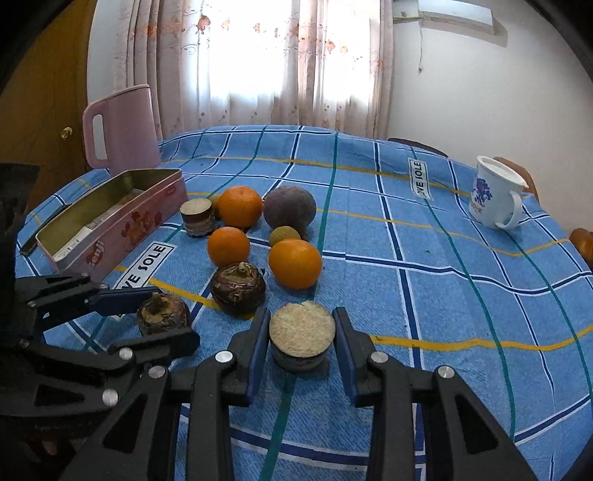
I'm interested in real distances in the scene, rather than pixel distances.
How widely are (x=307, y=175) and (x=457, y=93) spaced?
7.822 ft

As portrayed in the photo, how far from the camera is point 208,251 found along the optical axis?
6.80 inches

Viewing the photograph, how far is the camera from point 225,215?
220mm

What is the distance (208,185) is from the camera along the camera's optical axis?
0.321 m

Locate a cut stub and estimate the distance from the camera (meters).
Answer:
[301, 339], 0.105 meters

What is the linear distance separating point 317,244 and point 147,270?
163 mm

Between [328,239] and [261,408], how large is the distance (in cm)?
16.2

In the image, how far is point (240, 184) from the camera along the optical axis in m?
0.320

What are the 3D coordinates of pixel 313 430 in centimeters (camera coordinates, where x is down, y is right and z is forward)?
(9.0, 0.8, 9.1)

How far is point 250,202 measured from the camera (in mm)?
218

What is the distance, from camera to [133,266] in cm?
17.8

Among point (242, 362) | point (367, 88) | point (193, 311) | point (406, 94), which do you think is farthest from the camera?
point (406, 94)

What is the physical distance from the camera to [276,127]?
1.405 feet

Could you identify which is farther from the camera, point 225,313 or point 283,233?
point 283,233

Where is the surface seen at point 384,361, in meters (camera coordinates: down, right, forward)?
(0.040, 0.032, 0.075)

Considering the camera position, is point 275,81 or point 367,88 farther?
point 367,88

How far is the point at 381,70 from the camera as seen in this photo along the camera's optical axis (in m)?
1.580

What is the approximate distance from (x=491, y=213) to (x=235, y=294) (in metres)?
0.378
